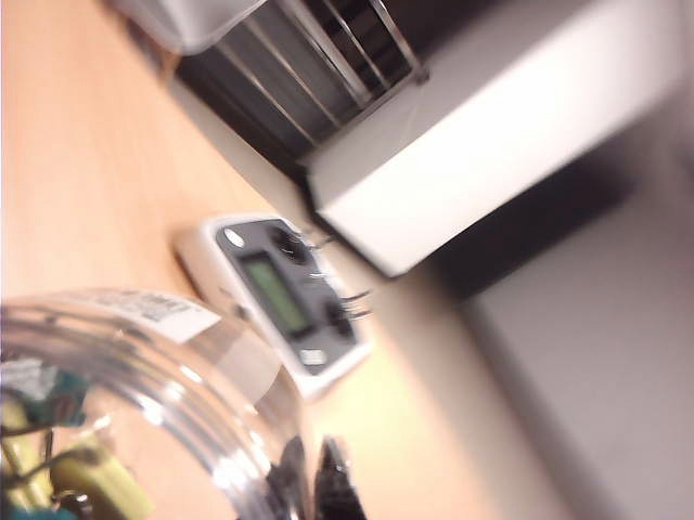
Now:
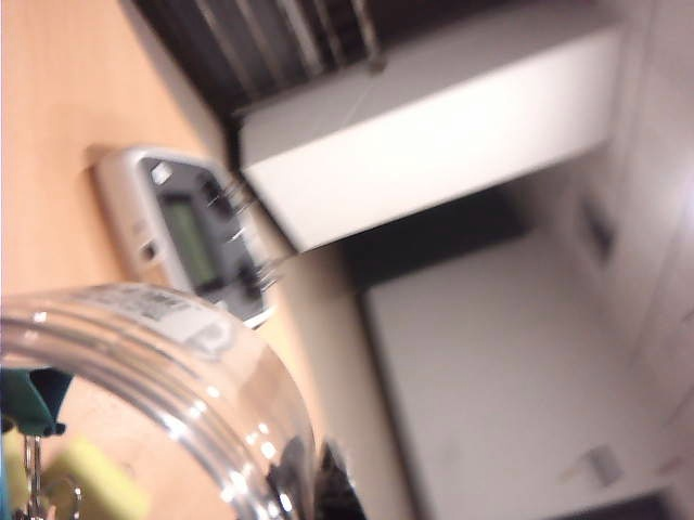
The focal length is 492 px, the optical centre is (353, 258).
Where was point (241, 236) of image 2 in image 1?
[321, 275]
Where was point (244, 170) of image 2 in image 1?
[320, 213]
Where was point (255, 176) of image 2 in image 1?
[331, 216]
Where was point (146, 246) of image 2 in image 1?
[235, 307]
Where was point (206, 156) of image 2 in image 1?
[278, 210]
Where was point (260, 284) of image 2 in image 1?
[349, 316]
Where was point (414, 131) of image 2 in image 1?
[476, 127]
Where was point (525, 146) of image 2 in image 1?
[599, 108]
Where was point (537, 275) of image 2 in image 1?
[652, 238]
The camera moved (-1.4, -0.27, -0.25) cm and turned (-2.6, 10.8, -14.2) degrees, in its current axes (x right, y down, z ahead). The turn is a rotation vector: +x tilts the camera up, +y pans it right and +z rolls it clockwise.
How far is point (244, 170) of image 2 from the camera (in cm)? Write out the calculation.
In image 1: (320, 213)
Lens distortion: small
Without the rotation = (320, 213) rotated by (2.6, -10.8, 14.2) degrees = (241, 170)
Shift in x = 241 - 244 = -3 px, too small to triangulate
Depth ≈ 307.1 cm
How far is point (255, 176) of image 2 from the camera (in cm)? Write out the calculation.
In image 1: (331, 216)
Lens distortion: small
Without the rotation = (331, 216) rotated by (2.6, -10.8, 14.2) degrees = (251, 176)
Shift in x = 251 - 255 = -4 px, too small to triangulate
Depth ≈ 313.8 cm
